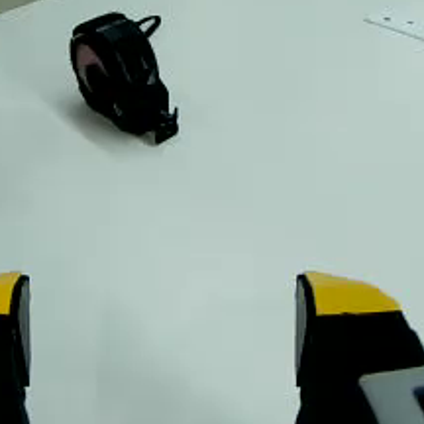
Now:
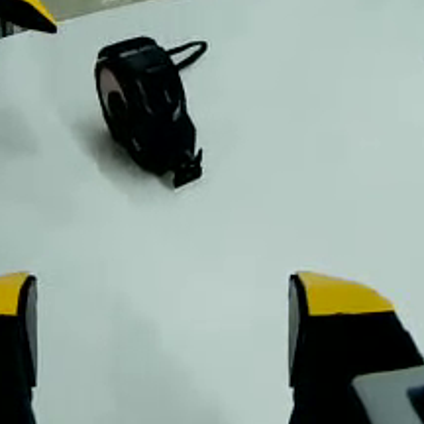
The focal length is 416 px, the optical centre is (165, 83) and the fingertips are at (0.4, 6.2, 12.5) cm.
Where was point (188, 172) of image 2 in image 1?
[167, 129]
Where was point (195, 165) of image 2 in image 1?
[172, 123]
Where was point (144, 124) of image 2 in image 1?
[123, 91]
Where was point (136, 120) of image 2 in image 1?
[115, 88]
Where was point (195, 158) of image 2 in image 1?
[171, 116]
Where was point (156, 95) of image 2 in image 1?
[133, 63]
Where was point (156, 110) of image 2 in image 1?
[133, 77]
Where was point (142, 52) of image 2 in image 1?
[115, 25]
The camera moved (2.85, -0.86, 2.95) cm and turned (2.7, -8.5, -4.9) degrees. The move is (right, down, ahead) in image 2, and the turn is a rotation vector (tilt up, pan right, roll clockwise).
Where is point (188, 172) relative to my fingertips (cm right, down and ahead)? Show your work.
Match in image 1: (167, 129)
Lens distortion: small
With the camera's turn undone = (167, 129) rotated by (-2.7, 8.5, 4.9) degrees = (224, 152)
Shift in x = 224 - 188 = 36 px
Pixels from centre = 224 - 165 = 59 px
Depth = (focal length * move right - pixels from centre * move ahead) / shift = (416 * 2.85 - 59 * 2.95) / 36 = (1185.6 - 174.05) / 36 = 1011.55 / 36 = 28.1 cm
Right of the camera ~ 1.5 cm
Down from the camera ~ 6.2 cm
From the fingertips = (right, down, depth) - fingertips = (1.5, 6.2, 28.1) - (0.4, 6.2, 12.5) = (1.1, 0.0, 15.6) cm
Would closing now pinch that exact spot? no
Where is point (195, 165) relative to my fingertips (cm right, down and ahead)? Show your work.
Match in image 1: (172, 123)
Lens distortion: small
With the camera's turn undone = (172, 123) rotated by (-2.7, 8.5, 4.9) degrees = (230, 147)
Shift in x = 230 - 195 = 35 px
Pixels from centre = 230 - 165 = 65 px
Depth = (focal length * move right - pixels from centre * move ahead) / shift = (416 * 2.85 - 65 * 2.95) / 35 = (1185.6 - 191.75) / 35 = 993.85 / 35 = 28.4 cm
Right of the camera ~ 2.1 cm
Down from the camera ~ 5.8 cm
From the fingertips = (right, down, depth) - fingertips = (2.1, 5.8, 28.4) - (0.4, 6.2, 12.5) = (1.7, -0.4, 15.9) cm
Would closing now pinch that exact spot? no
